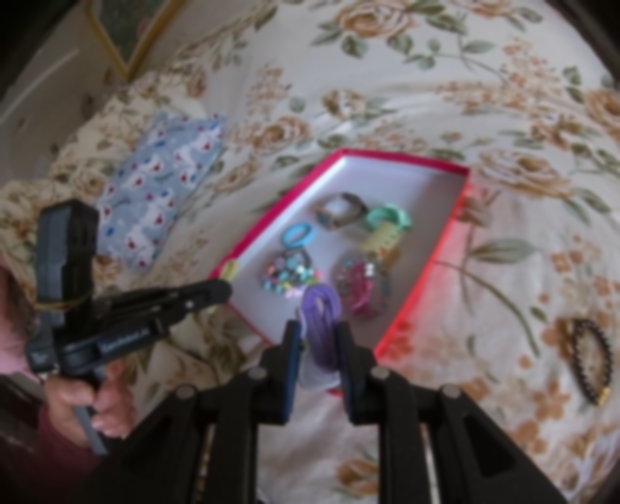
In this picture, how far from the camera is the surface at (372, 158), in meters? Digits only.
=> 0.334
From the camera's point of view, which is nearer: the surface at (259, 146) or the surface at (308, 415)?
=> surface at (308, 415)
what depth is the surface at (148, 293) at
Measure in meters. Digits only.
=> 0.165
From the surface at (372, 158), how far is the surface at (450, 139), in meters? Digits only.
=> 0.142
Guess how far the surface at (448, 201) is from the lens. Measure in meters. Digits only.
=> 0.243
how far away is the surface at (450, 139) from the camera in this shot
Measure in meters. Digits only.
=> 0.306
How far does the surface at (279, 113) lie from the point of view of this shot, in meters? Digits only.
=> 0.519
